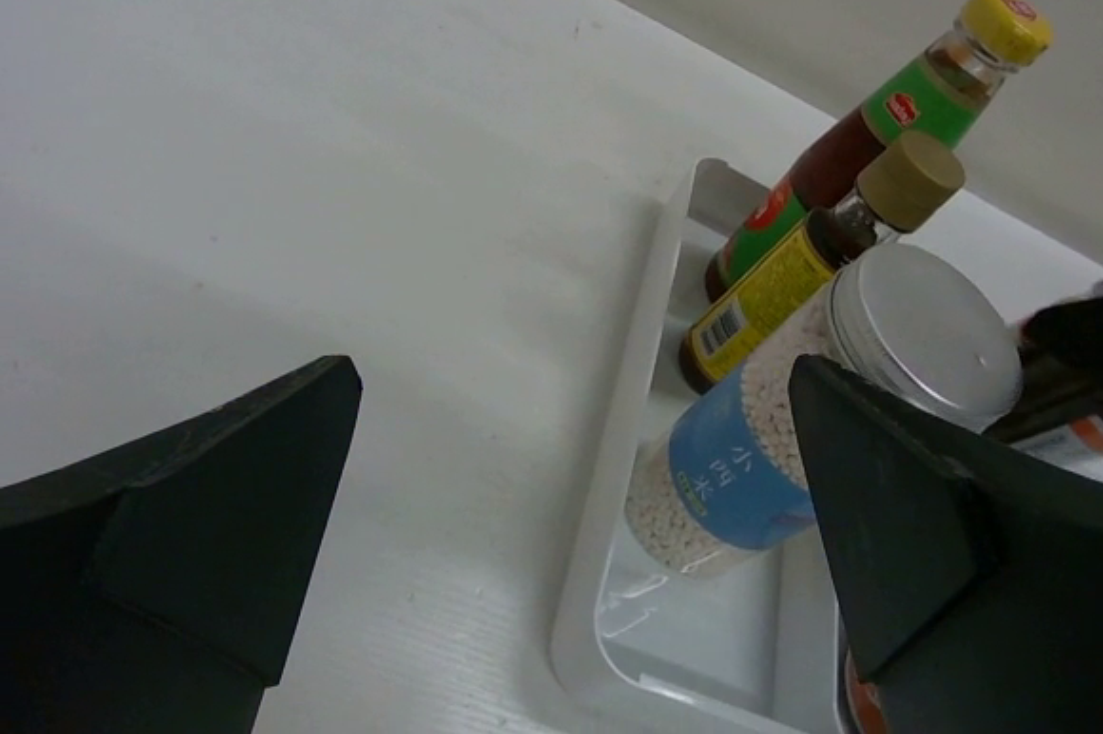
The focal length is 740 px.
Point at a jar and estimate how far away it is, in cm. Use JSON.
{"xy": [719, 493], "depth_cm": 25.2}
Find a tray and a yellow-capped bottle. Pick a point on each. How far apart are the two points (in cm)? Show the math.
Tray: pixel (725, 655), depth ≈ 28.4 cm
Yellow-capped bottle: pixel (944, 88), depth ≈ 28.2 cm
Gap in the image plane ≈ 23.3 cm
Depth gap = 28.4 − 28.2 = 0.2 cm
Total distance = √(gap in the image plane² + depth gap²) = √(23.3² + 0.2²) = 23.3 cm
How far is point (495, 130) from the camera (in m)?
0.409
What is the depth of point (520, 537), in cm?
28.1
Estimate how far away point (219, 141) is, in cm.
33.2
